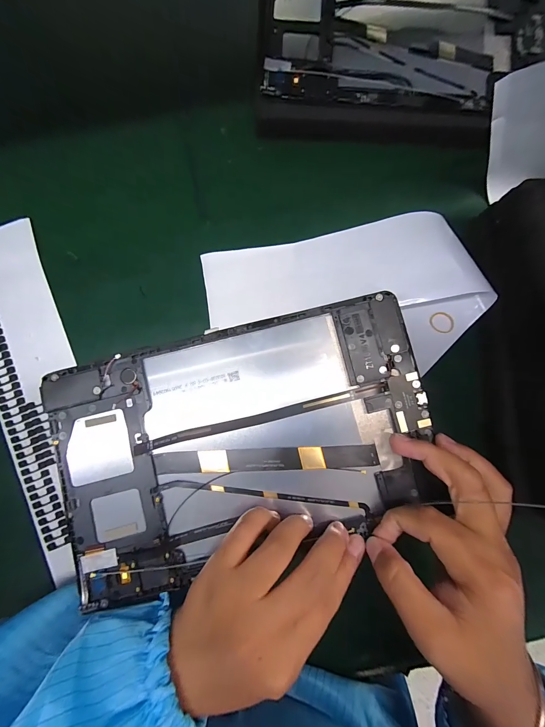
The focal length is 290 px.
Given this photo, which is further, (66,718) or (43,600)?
(43,600)

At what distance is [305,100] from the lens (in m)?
0.250

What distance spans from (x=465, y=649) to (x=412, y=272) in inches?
8.85

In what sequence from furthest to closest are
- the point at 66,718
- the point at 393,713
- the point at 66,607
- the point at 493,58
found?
the point at 493,58
the point at 393,713
the point at 66,607
the point at 66,718

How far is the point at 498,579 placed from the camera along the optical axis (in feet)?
0.446

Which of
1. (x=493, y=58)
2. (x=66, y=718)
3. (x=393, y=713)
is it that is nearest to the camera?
(x=66, y=718)

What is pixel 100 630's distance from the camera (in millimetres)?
161

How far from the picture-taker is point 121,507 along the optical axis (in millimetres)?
186

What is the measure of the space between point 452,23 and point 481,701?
479 millimetres

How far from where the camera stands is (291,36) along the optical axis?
0.831 feet

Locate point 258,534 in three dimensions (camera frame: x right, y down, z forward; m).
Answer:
(-0.008, 0.094, 0.160)

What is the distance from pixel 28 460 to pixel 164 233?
0.733 ft

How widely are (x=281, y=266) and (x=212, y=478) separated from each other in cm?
18.0

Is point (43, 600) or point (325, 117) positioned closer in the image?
point (43, 600)

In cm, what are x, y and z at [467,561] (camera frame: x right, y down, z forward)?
(9.5, 9.7, 14.2)

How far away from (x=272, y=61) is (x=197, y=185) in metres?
0.118

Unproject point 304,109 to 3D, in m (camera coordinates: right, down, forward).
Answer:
(0.027, -0.220, 0.252)

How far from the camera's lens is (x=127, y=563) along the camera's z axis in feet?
0.599

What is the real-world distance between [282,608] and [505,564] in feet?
0.363

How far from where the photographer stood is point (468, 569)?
14.1 cm

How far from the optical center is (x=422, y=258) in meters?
0.226

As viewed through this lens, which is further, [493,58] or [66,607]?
[493,58]

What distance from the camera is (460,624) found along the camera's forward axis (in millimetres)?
136
